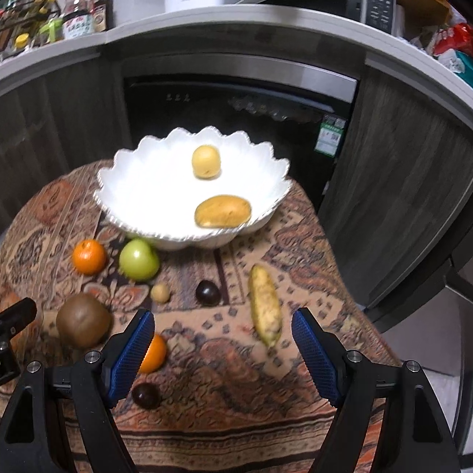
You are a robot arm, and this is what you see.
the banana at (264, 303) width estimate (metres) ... 0.031
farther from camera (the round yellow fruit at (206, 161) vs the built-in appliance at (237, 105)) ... built-in appliance
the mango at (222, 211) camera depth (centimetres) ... 28.3
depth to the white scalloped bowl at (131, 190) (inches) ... 13.1
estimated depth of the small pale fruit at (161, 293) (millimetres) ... 233
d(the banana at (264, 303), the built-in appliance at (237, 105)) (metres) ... 0.417
